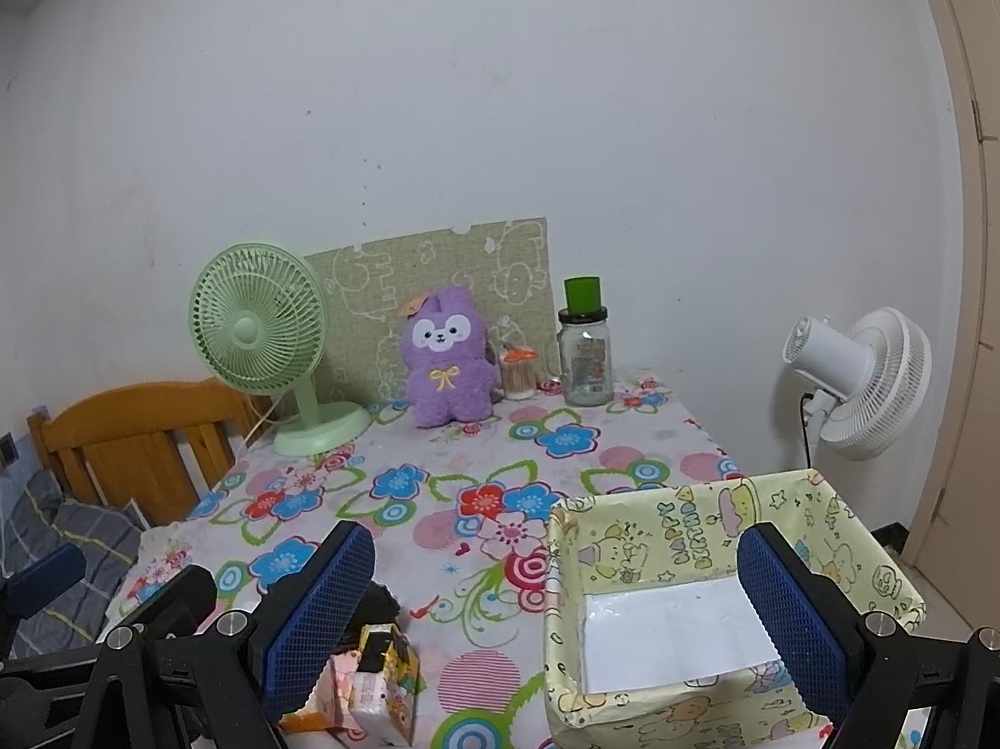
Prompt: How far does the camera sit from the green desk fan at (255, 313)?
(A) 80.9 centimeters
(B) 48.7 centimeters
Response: (B)

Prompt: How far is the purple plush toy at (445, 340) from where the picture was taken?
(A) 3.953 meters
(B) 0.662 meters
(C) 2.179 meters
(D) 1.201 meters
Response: (B)

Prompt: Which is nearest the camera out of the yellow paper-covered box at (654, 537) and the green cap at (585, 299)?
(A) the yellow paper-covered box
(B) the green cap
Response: (A)

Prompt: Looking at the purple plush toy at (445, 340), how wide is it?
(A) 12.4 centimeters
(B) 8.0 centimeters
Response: (A)

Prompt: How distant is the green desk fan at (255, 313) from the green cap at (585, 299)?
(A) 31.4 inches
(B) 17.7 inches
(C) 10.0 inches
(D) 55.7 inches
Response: (B)

